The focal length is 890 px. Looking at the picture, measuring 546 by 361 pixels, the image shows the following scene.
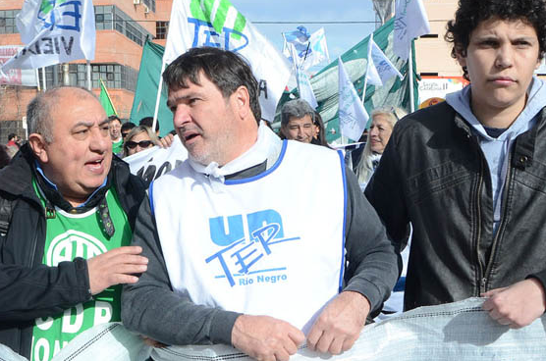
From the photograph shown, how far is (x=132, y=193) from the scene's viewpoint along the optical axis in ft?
10.0

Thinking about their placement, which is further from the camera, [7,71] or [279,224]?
[7,71]

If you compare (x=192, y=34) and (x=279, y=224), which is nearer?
(x=279, y=224)

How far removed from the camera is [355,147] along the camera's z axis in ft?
27.1

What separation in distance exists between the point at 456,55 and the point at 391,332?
101 centimetres

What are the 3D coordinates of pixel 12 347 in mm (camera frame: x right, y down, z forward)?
(-831, 532, 2745)

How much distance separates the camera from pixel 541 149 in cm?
279

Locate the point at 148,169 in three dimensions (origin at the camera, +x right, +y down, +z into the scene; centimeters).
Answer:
(-99, -9, 708)

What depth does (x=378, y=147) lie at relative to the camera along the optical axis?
713 centimetres

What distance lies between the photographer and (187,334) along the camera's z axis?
2486 mm

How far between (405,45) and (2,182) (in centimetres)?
912

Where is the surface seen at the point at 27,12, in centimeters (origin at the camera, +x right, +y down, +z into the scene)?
(-239, -164, 862)

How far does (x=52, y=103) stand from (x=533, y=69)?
1.53 metres

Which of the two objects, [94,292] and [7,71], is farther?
[7,71]

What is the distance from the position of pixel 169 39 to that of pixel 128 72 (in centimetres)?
5119

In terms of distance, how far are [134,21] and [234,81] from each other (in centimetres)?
5886

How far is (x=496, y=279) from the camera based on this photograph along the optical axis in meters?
2.81

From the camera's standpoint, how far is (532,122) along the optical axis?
282cm

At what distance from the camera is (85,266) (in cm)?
264

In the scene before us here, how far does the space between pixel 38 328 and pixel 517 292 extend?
1.44m

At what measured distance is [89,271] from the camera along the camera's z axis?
2.61 meters
